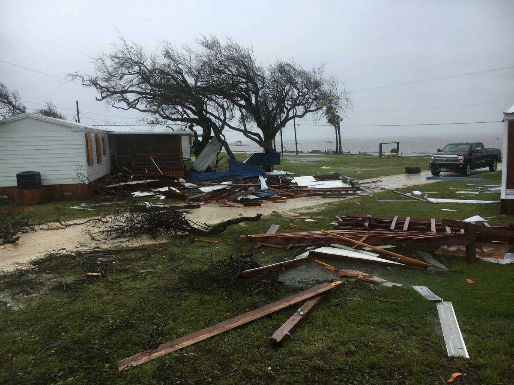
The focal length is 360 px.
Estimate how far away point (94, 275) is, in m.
5.793
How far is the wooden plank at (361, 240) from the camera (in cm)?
666.8
